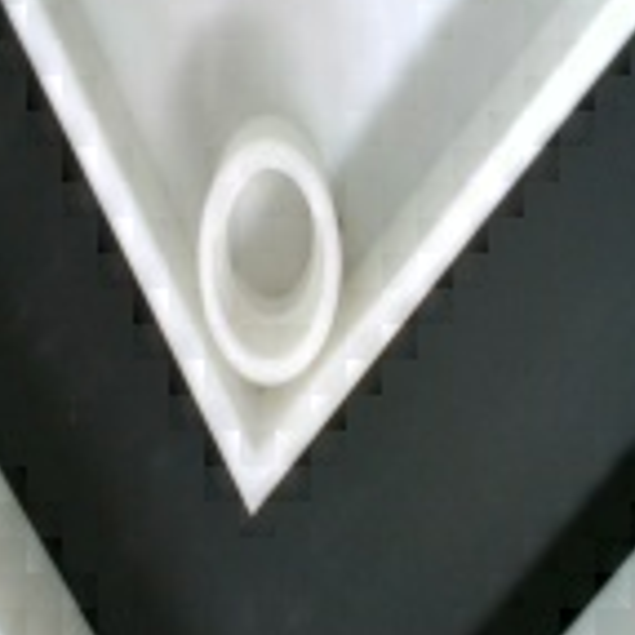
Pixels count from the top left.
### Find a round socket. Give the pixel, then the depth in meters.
(268,250), 0.183 m

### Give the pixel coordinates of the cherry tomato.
I can't find the cherry tomato in this picture.

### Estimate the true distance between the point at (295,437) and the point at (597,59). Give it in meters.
Approximately 0.081 m.

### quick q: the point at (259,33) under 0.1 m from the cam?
No.

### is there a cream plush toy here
No.

